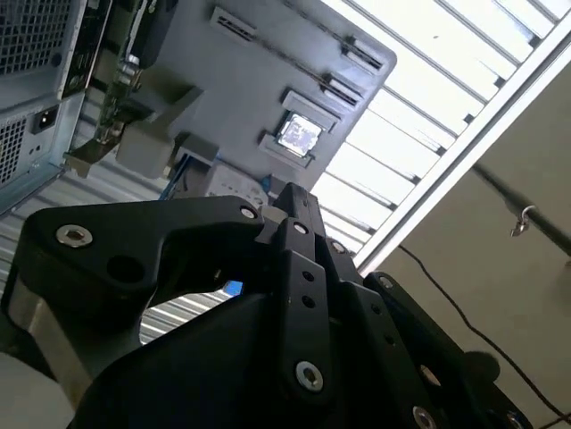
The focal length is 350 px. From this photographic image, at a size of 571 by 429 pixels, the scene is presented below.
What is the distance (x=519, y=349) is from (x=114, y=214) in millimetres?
2179

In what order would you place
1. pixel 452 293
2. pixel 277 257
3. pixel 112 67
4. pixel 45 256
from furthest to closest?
pixel 452 293
pixel 112 67
pixel 277 257
pixel 45 256

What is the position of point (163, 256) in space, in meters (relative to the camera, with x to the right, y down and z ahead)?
(-0.030, 0.010, 0.086)

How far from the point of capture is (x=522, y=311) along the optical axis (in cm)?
160.5

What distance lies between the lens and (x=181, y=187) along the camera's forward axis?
295 millimetres

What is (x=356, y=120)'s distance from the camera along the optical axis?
13.60 inches

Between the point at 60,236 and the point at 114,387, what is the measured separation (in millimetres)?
33

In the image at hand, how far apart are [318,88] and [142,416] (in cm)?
31.6

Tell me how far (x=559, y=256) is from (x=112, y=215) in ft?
5.884

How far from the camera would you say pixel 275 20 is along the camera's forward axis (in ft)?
0.976

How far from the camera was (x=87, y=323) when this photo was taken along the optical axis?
0.222 feet

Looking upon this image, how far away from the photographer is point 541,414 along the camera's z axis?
80.08 inches

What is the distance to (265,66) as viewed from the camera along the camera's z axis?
31.7cm

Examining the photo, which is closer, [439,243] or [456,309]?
[439,243]

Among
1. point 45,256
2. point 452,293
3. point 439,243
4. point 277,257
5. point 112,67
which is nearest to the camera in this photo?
point 45,256

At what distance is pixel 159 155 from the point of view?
0.722 ft

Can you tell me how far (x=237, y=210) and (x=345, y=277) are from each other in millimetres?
39

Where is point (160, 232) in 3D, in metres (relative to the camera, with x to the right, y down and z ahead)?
(-0.030, 0.004, 0.084)

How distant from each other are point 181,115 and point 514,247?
1.534 m

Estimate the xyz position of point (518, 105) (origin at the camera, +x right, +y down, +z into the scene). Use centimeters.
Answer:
(22.7, -10.6, 33.9)

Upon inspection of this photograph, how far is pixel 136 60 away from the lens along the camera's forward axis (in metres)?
0.253

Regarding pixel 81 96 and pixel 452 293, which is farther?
pixel 452 293

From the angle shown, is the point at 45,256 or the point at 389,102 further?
the point at 389,102
